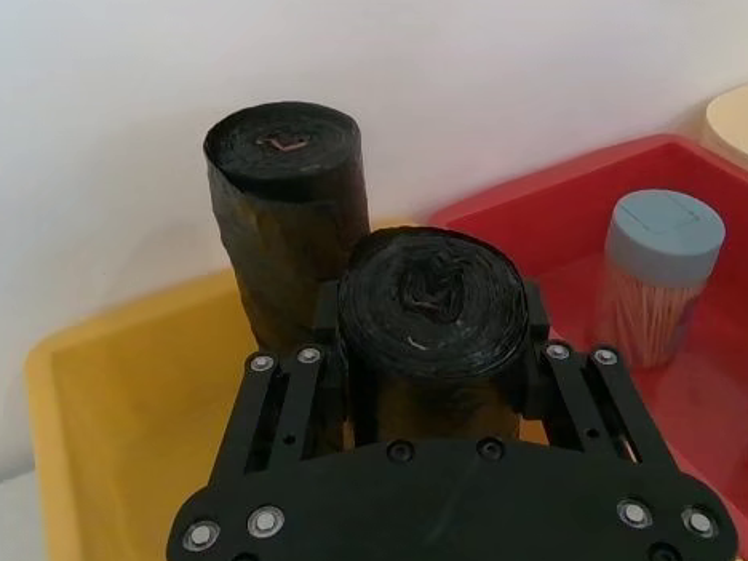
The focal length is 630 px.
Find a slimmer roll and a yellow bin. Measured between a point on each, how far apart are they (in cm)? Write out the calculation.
Slimmer roll: pixel (282, 160), depth ≈ 18.7 cm
Yellow bin: pixel (133, 389), depth ≈ 28.1 cm
Offset across the image ≈ 12.4 cm
Depth offset = 28.1 - 18.7 = 9.4 cm
Straight-line distance = sqrt(offset across the image^2 + depth offset^2) = sqrt(12.4^2 + 9.4^2) = 15.6 cm
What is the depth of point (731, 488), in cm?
28.2
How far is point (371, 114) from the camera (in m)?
0.282
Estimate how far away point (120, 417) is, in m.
0.280
